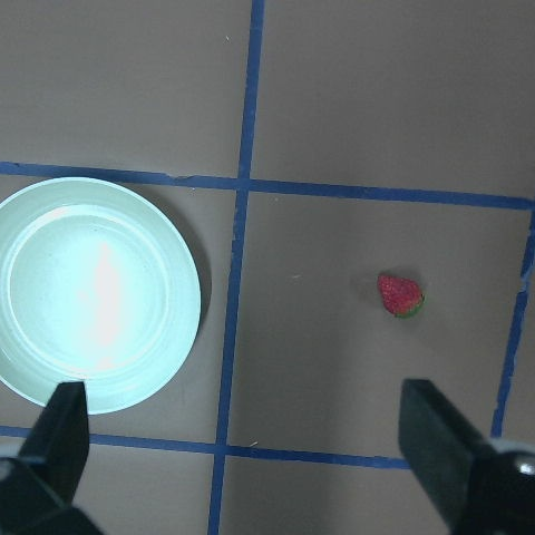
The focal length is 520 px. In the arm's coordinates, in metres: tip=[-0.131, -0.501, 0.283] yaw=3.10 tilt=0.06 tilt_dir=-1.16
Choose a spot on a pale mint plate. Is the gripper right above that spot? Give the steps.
Pale mint plate: pixel (80, 279)
Going straight down, the gripper lands at: (235, 260)
Offset right in the picture: about -0.130 m
Offset up in the picture: about -0.013 m
Picture right, in the arm's axes = (cos(yaw), sin(yaw)) = (cos(3.10), sin(3.10)) = (-0.999, 0.042)
Picture up, in the arm's axes = (-sin(yaw), cos(yaw)) = (-0.042, -0.999)
Move = offset right * picture right + offset up * picture up = -0.130 * (-0.999, 0.042) + (-0.013) * (-0.042, -0.999) = (0.130, 0.008) m
New position = tip + move = (-0.131, -0.501) + (0.130, 0.008) = (-0.001, -0.493) m
Length of the move = sqrt(0.130^2 + 0.008^2) = 0.130 m
Lined up (within 0.02 m)? 0.130 >= 0.02, so no
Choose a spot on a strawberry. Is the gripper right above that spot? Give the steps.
Strawberry: pixel (402, 298)
Going straight down, the gripper lands at: (235, 260)
Offset right in the picture: about 0.131 m
Offset up in the picture: about -0.028 m
Picture right, in the arm's axes = (cos(yaw), sin(yaw)) = (cos(3.10), sin(3.10)) = (-0.999, 0.042)
Picture up, in the arm's axes = (-sin(yaw), cos(yaw)) = (-0.042, -0.999)
Move = offset right * picture right + offset up * picture up = 0.131 * (-0.999, 0.042) + (-0.028) * (-0.042, -0.999) = (-0.130, 0.033) m
New position = tip + move = (-0.131, -0.501) + (-0.130, 0.033) = (-0.261, -0.468) m
Length of the move = sqrt((-0.130)^2 + 0.033^2) = 0.134 m
Lined up (within 0.02 m)? 0.134 >= 0.02, so no
